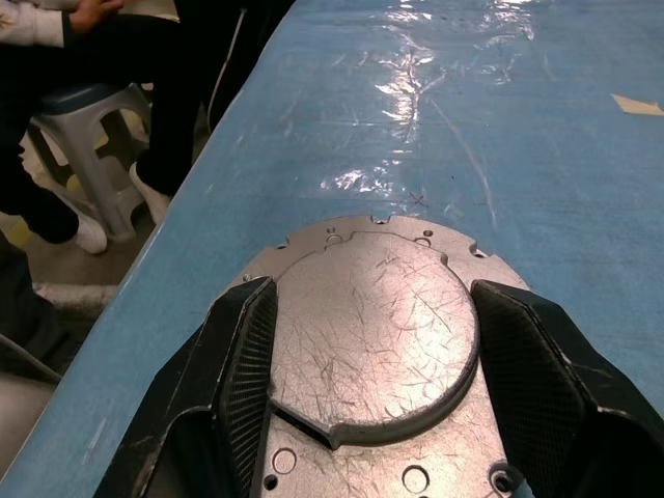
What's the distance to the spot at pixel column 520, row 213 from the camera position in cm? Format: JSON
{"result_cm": 19}
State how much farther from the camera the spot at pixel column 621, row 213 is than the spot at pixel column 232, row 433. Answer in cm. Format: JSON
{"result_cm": 12}
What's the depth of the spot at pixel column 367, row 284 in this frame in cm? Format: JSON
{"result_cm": 10}
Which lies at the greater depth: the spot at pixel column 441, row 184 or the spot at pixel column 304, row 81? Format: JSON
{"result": "spot at pixel column 304, row 81"}
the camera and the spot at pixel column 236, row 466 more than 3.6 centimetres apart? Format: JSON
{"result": true}
